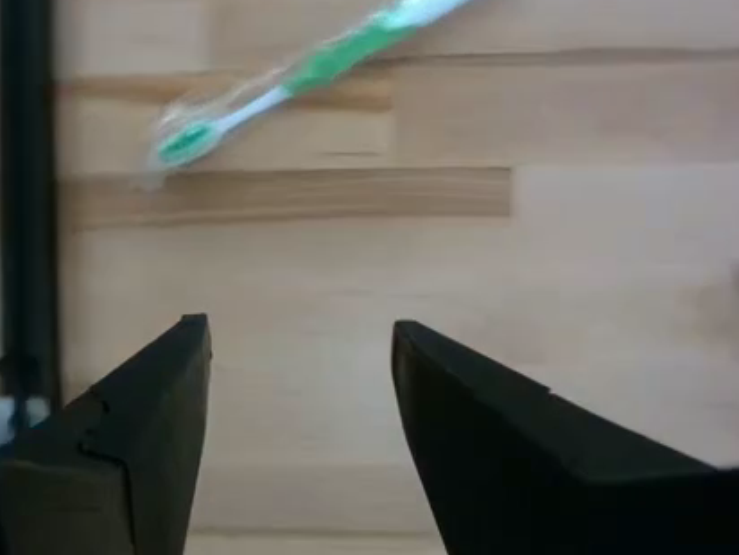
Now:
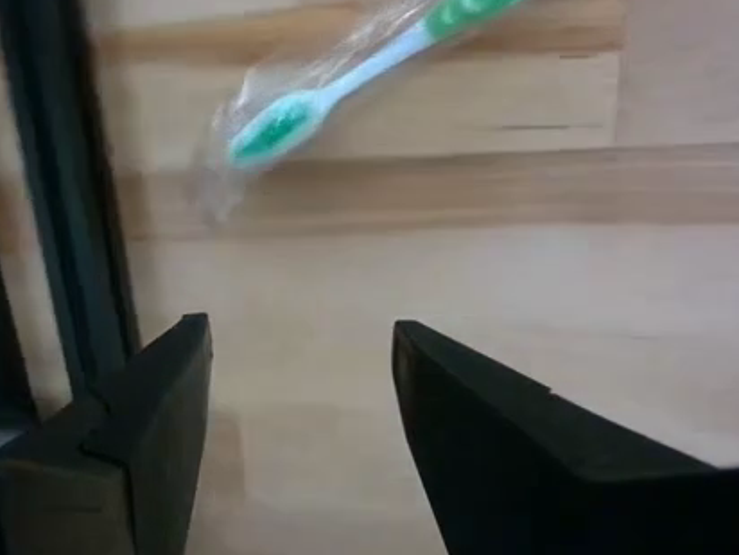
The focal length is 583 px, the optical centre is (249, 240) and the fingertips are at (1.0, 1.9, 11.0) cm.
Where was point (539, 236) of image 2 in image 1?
[347, 225]
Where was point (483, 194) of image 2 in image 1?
[313, 197]
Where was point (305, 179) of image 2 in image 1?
[200, 184]
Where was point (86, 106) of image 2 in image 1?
[48, 123]
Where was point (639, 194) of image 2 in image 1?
[405, 198]
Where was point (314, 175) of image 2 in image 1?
[206, 181]
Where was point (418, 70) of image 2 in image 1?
[275, 116]
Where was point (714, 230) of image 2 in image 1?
[447, 222]
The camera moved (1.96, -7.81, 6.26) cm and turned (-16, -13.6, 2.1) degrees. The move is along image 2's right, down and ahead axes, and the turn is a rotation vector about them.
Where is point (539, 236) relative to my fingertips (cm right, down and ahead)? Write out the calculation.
Match in image 1: (347, 225)
Lens distortion: small
Corrected for the turn = (347, 225) rotated by (16, 13.6, -2.1) degrees = (504, 41)
Disparity in y = 41 - 236 = -195 px
Pixels from centre = 41 - 240 = -199 px
Depth = (focal length · move down - pixels from centre · move ahead) / disparity = (583 · (-7.81) - (-199) · 6.26) / (-195) = (-4553.23 - (-1245.74)) / (-195) = -3307.49 / (-195) = 17.0 cm
Right of the camera = (x - centre x) · depth / focal length = (539 - 249) · 17.0 / 583 = 8.5 cm
Down from the camera = (y - centre y) · depth / focal length = (236 - 240) · 17.0 / 583 = -0.1 cm
Offset = (right, down, depth) - fingertips = (8.5, -0.1, 17.0) - (1.0, 1.9, 11.0) = (7.5, -2.0, 6.0) cm
If I closed now, would that point be between the fingertips? no
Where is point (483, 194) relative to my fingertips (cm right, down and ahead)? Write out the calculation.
Match in image 1: (313, 197)
Lens distortion: small
Corrected for the turn = (313, 197) rotated by (16, 13.6, -2.1) degrees = (465, 11)
Disparity in y = 11 - 194 = -183 px
Pixels from centre = 11 - 240 = -229 px
Depth = (focal length · move down - pixels from centre · move ahead) / disparity = (583 · (-7.81) - (-229) · 6.26) / (-183) = (-4553.23 - (-1433.54)) / (-183) = -3119.69 / (-183) = 17.0 cm
Right of the camera = (x - centre x) · depth / focal length = (483 - 249) · 17.0 / 583 = 6.8 cm
Down from the camera = (y - centre y) · depth / focal length = (194 - 240) · 17.0 / 583 = -1.3 cm
Offset = (right, down, depth) - fingertips = (6.8, -1.3, 17.0) - (1.0, 1.9, 11.0) = (5.8, -3.2, 6.0) cm
If I closed now, would that point be between the fingertips? no
